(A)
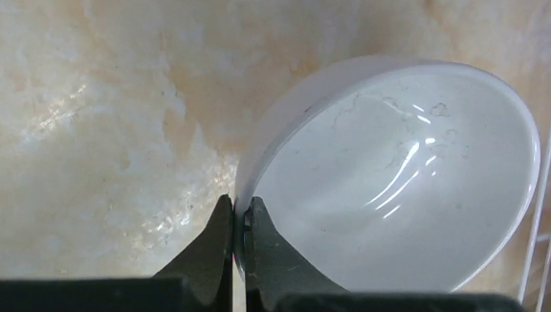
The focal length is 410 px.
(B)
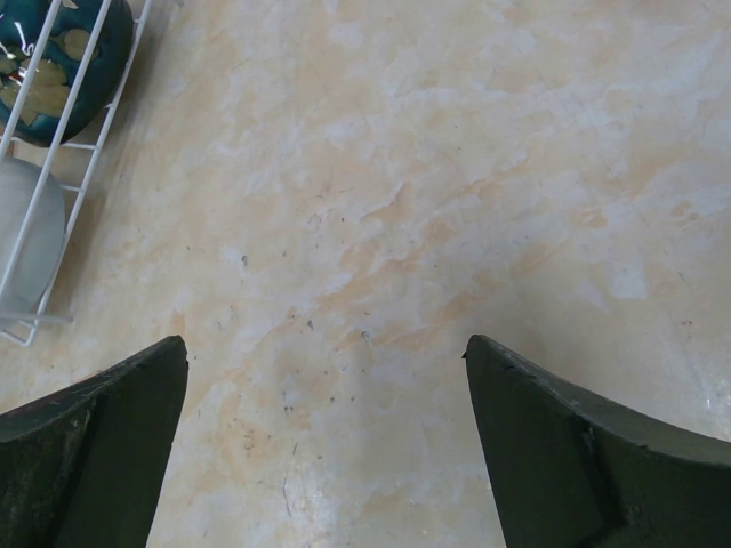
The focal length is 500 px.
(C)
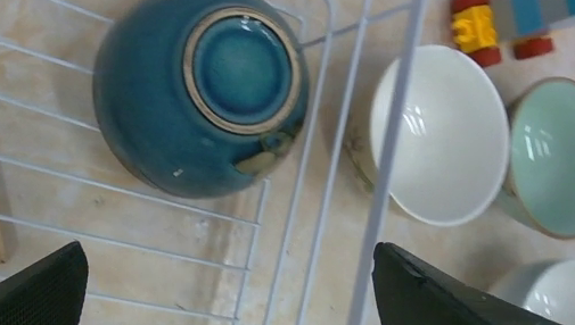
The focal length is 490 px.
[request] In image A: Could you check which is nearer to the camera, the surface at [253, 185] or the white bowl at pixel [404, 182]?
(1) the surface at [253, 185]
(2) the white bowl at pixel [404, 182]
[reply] 1
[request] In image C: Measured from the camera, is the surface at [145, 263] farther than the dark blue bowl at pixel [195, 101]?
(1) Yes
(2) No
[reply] 1
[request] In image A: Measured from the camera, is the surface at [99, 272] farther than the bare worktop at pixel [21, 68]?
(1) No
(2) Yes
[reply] 2
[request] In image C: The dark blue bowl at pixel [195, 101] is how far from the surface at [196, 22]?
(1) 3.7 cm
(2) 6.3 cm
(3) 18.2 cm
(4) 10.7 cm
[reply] 1
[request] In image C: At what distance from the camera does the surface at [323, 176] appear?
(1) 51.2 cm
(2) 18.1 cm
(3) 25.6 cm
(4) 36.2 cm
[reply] 4
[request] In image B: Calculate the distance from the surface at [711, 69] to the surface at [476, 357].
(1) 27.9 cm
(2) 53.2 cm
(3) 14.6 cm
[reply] 3
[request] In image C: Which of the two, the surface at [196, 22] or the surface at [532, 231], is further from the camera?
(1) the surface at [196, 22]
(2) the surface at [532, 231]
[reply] 2
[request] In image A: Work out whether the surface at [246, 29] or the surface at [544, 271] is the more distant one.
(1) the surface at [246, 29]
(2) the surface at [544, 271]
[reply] 2
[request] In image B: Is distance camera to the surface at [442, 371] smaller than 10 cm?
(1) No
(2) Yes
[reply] 1
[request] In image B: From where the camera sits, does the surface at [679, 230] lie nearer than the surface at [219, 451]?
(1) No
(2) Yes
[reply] 2
